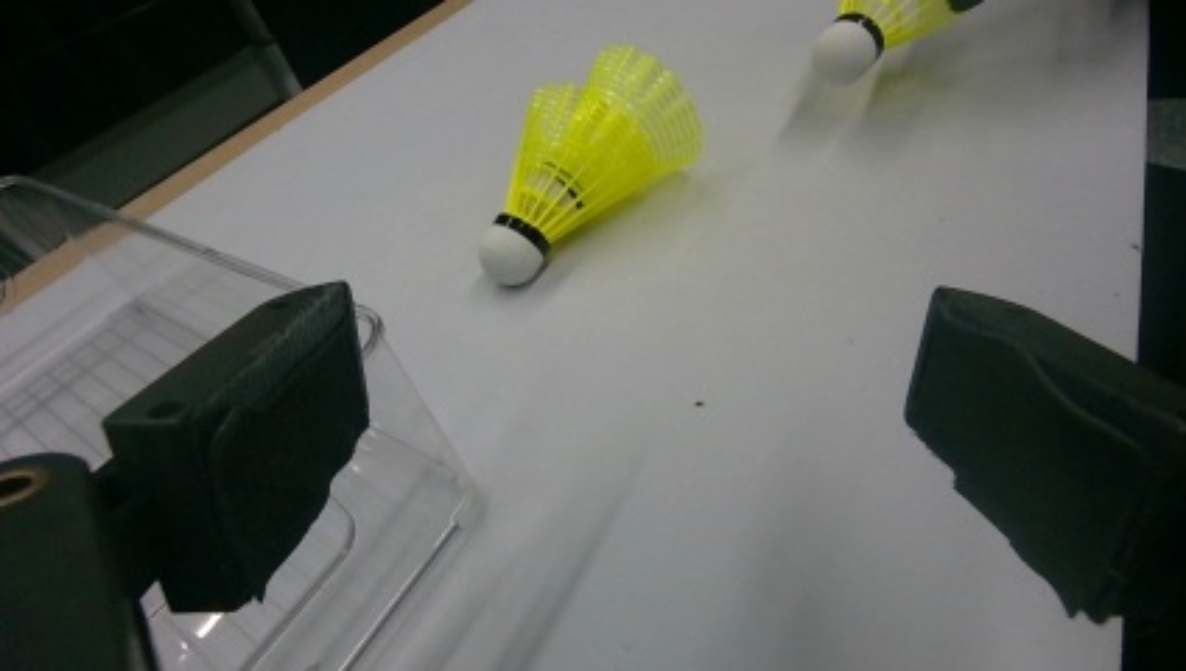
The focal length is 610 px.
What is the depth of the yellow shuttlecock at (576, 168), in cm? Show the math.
Actual size: about 5.6 cm
Edge pixels: (529, 103), (605, 207)
Apparent size = sqrt((605 - 529)^2 + (207 - 103)^2) = 129 px
Depth = focal length * actual size / apparent size = 610 * 5.6 / 129 = 26.5 cm
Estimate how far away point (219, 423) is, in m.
0.06
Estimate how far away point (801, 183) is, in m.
0.27
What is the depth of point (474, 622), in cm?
16.2
